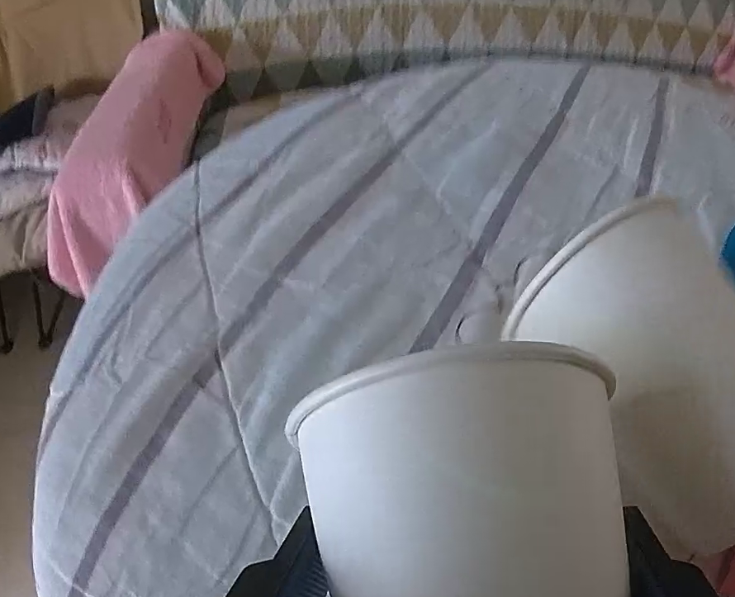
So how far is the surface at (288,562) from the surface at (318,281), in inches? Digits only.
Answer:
5.1
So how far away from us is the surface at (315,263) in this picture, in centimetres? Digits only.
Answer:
21.1
